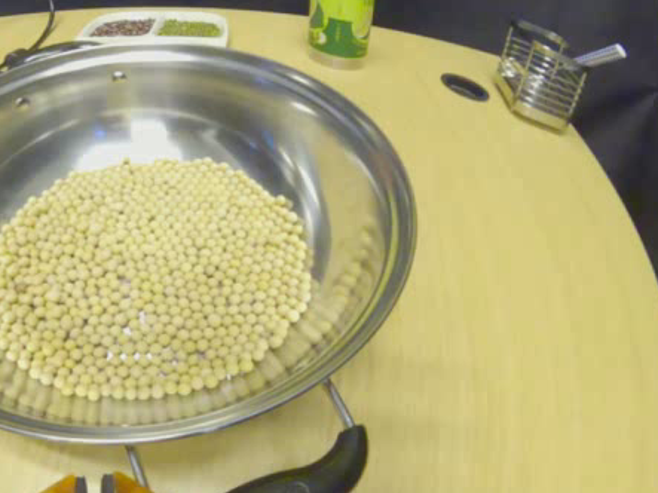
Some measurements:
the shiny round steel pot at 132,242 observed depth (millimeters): 241
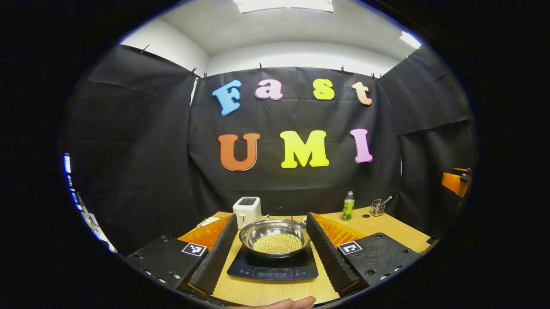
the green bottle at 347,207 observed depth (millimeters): 605
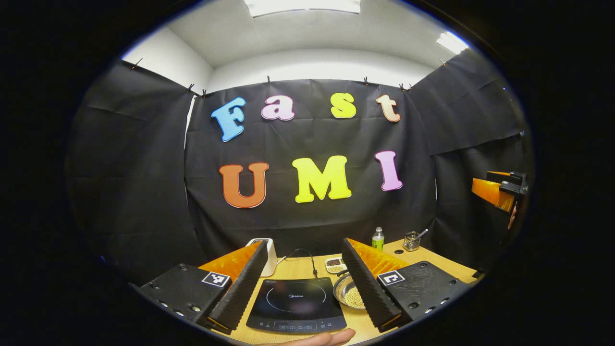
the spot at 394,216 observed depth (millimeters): 833
